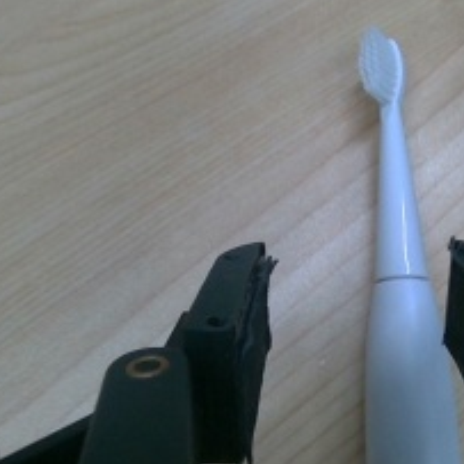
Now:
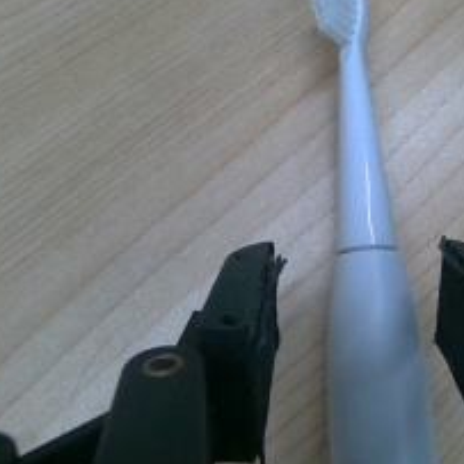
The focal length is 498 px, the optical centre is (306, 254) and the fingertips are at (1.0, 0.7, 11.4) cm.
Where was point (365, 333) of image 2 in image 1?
[399, 351]
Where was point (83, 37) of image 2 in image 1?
[157, 87]
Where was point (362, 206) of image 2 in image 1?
[398, 240]
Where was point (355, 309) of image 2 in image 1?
[391, 330]
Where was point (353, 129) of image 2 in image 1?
[392, 172]
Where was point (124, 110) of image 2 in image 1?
[190, 150]
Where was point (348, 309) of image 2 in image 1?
[385, 330]
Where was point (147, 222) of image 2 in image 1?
[206, 248]
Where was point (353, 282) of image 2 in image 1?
[389, 307]
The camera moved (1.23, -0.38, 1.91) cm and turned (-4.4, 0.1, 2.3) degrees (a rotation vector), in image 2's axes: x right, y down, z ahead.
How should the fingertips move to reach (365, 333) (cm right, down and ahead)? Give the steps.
In image 1: (399, 351)
Lens distortion: small
Without the rotation = (399, 351) rotated by (4.4, -0.1, -2.3) degrees = (400, 308)
Shift in x = 400 − 365 = 35 px
Pixels from centre = 400 − 306 = 94 px
Depth = (focal length × move right − pixels from centre × move ahead) ÷ shift = (498 × 1.23 − 94 × 1.91) ÷ 35 = (612.54 − 179.54) ÷ 35 = 433 ÷ 35 = 12.4 cm
Right of the camera = (x − centre x) × depth ÷ focal length = (365 − 306) × 12.4 ÷ 498 = 1.5 cm
Down from the camera = (y − centre y) × depth ÷ focal length = (333 − 254) × 12.4 ÷ 498 = 2.0 cm
From the fingertips = (right, down, depth) − fingertips = (1.5, 2.0, 12.4) − (1.0, 0.7, 11.4) = (0.5, 1.3, 1.0) cm
Between the fingers? maybe
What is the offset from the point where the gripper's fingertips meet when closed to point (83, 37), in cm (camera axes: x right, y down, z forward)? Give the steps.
In image 1: (157, 87)
Lens distortion: small
Without the rotation = (157, 87) rotated by (4.4, -0.1, -2.3) degrees = (144, 50)
Shift in x = 144 − 83 = 61 px
Pixels from centre = 144 − 306 = -162 px
Depth = (focal length × move right − pixels from centre × move ahead) ÷ shift = (498 × 1.23 − (-162) × 1.91) ÷ 61 = (612.54 − (-309.42)) ÷ 61 = 921.96 ÷ 61 = 15.1 cm
Right of the camera = (x − centre x) × depth ÷ focal length = (83 − 306) × 15.1 ÷ 498 = -6.8 cm
Down from the camera = (y − centre y) × depth ÷ focal length = (37 − 254) × 15.1 ÷ 498 = -6.6 cm
From the fingertips = (right, down, depth) − fingertips = (-6.8, -6.6, 15.1) − (1.0, 0.7, 11.4) = (-7.8, -7.3, 3.7) cm
Between the fingers? no
